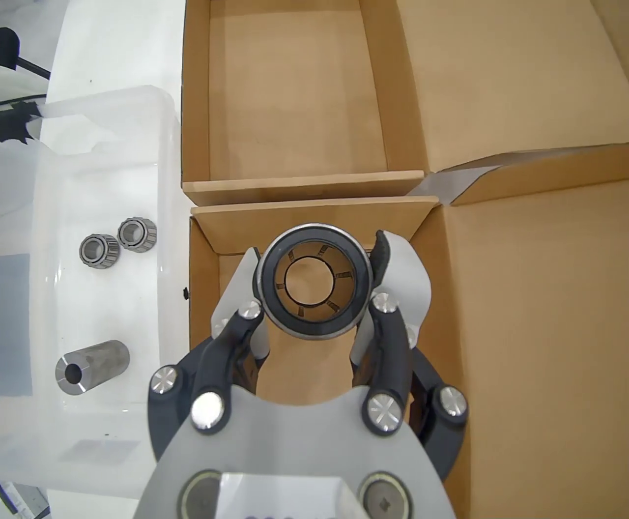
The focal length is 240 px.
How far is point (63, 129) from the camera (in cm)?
27.6
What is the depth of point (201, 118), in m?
0.25
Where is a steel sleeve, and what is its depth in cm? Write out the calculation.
Pixel: (94, 366)
Opposite edges: (83, 348), (101, 384)
Size in the image = √((101 - 83)² + (384 - 348)²) = 40 px
Real size ≈ 3.6 cm
Distance = focal length × real size / size in the image = 240 × 3.6 / 40 = 21.6 cm
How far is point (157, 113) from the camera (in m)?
0.19
